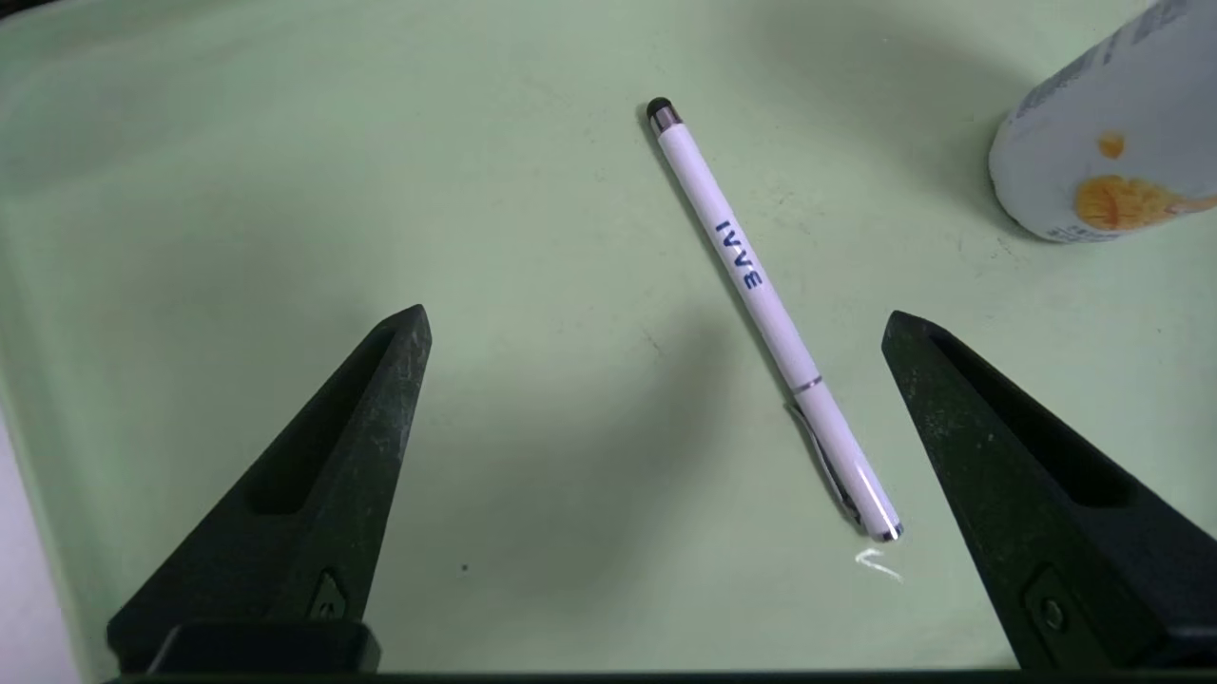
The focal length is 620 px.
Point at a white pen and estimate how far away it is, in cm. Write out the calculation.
Position in the image: (851, 476)
Endpoints: (649, 103), (885, 540)
Size in pixels = √((885 − 649)² + (540 − 103)²) = 497 px
True size ≈ 13.6 cm
Distance from the camera = focal length × true size / size in pixels = 620 × 13.6 / 497 = 17.0 cm
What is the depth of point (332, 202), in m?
0.17
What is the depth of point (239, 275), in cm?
16.7
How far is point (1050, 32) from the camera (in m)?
0.19
